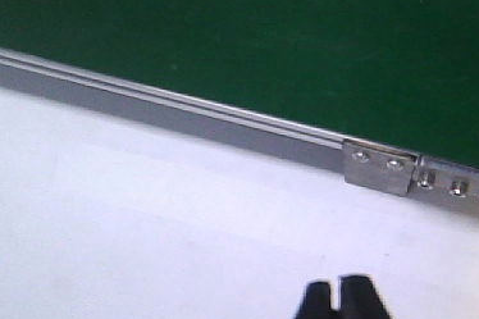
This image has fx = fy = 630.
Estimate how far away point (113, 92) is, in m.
0.300
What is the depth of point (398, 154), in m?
0.277
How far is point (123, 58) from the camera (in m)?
0.291
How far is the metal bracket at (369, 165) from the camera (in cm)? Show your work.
True size ≈ 3.2 cm
Edges: (344, 160), (411, 175)
Size in the image = √((411 − 344)² + (175 − 160)²) = 69 px
Distance from the camera = focal length × true size / size in the image = 630 × 3.2 / 69 = 29.2 cm
